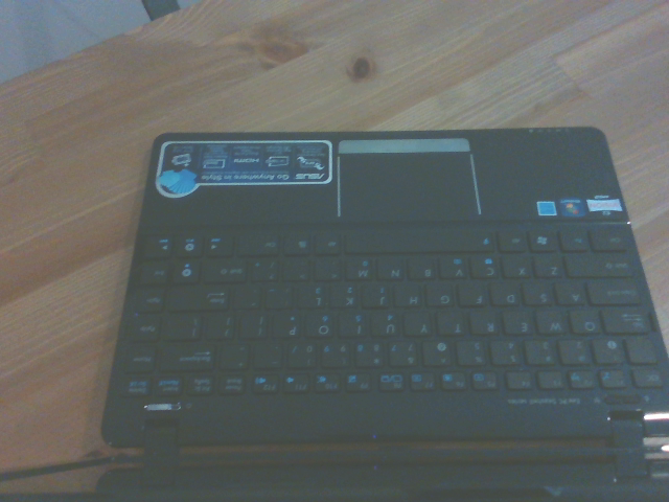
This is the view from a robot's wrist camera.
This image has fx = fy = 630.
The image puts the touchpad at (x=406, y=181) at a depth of 40.4 cm.
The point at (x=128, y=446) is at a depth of 32.9 cm.
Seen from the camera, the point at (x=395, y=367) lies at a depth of 34.6 cm.
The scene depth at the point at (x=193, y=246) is 38.0 cm.
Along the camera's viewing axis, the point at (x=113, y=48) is 47.0 cm out.
